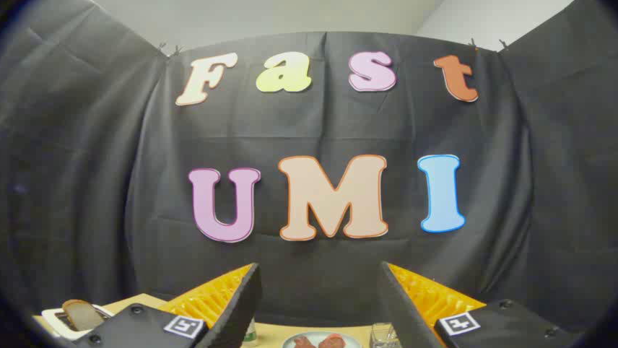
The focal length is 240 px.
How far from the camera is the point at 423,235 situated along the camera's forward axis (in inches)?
27.14

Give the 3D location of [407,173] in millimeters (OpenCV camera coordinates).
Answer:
(325, -2, 735)

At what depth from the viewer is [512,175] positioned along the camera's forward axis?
2.114 feet

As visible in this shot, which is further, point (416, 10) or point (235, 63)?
point (416, 10)

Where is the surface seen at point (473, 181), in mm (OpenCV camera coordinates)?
(584, 30, 695)

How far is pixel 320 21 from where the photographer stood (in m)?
1.683

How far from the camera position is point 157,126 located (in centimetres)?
90.6

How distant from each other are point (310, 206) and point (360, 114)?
0.402 meters

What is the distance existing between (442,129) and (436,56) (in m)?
0.420

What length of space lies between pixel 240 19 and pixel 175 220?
1.923 metres

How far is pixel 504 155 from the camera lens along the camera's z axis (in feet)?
2.164

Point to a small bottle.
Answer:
(249, 334)

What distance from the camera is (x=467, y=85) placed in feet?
2.509

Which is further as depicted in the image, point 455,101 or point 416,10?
point 416,10

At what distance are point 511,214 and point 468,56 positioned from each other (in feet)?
2.724

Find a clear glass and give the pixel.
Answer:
(385,341)

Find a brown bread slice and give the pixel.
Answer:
(81, 314)

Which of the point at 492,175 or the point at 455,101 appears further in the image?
the point at 455,101

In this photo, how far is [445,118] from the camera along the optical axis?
0.751m

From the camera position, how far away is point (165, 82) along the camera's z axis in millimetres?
958
